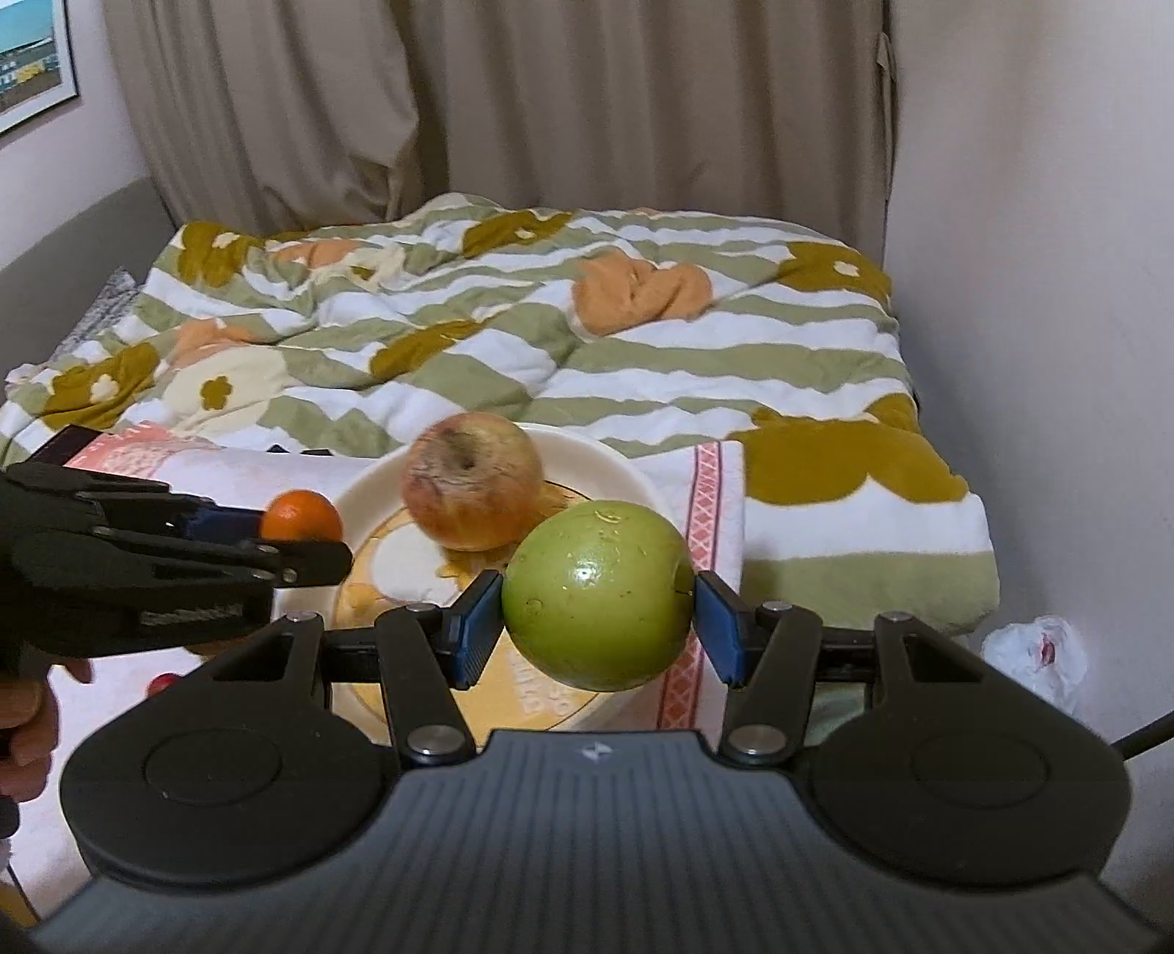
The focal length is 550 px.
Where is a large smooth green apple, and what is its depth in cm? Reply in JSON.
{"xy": [596, 594], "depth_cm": 11.6}
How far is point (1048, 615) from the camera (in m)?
0.459
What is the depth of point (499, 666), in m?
0.238
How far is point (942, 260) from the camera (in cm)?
77.8
